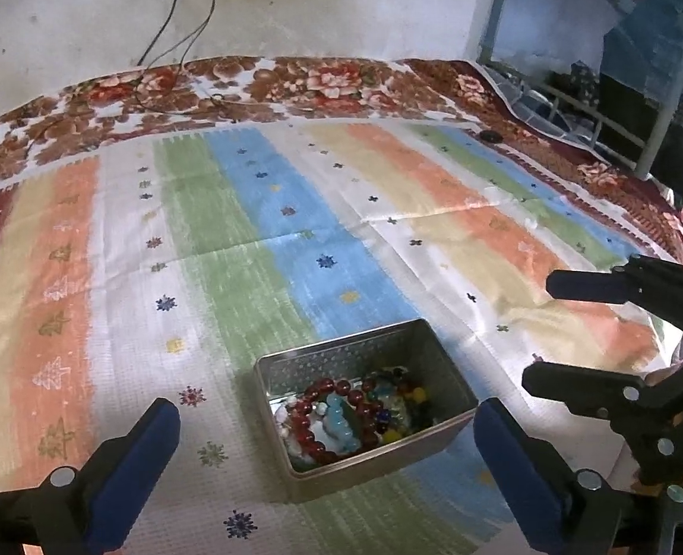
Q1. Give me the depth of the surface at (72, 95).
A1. About 760 millimeters.

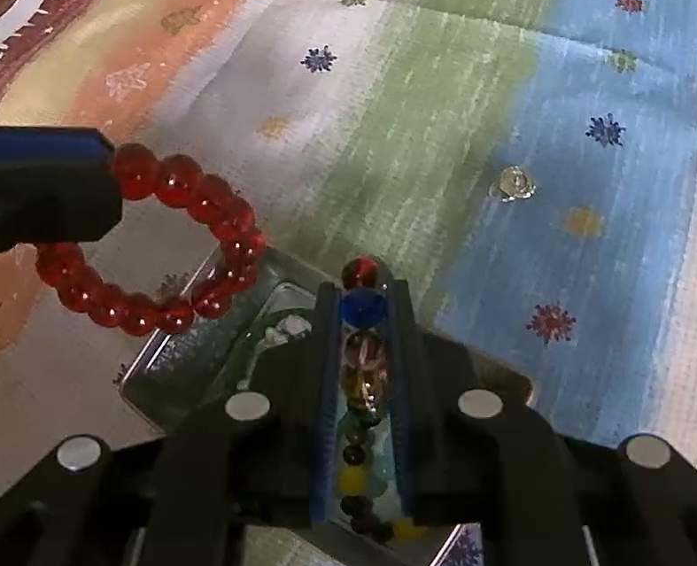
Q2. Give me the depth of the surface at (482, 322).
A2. About 261 millimeters.

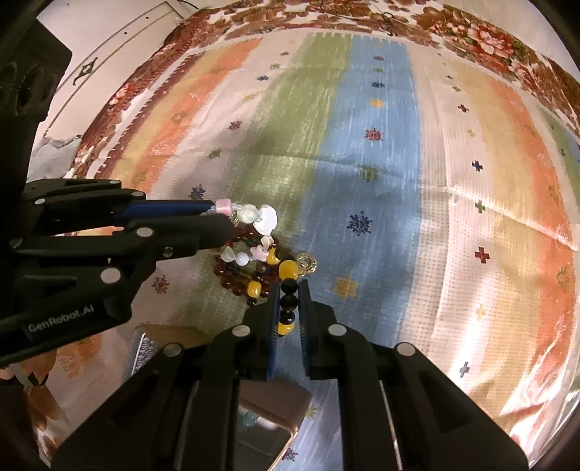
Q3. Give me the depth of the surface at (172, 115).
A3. About 335 millimeters.

